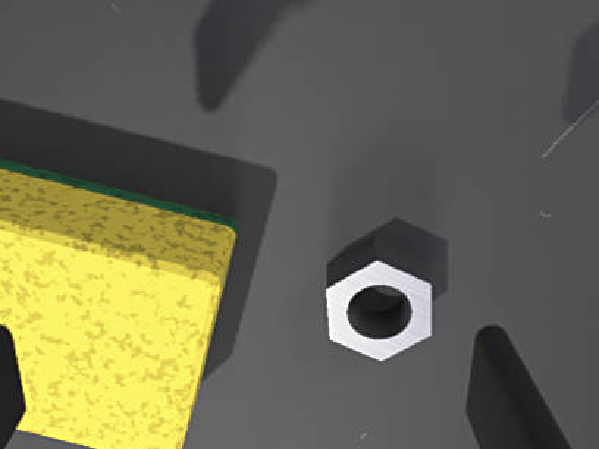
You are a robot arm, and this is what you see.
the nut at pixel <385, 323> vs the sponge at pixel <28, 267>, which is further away I'd go with the nut.
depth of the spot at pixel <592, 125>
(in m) Roughly 0.189 m from the viewpoint.
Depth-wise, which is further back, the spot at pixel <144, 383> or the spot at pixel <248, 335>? The spot at pixel <248, 335> is further.
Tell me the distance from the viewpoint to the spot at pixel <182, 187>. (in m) It's roughly 0.203 m from the lens.
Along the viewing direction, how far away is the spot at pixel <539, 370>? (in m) 0.226 m, roughly.
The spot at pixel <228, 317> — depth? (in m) It's 0.223 m away.
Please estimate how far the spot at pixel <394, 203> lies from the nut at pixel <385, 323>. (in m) Looks like 0.041 m.
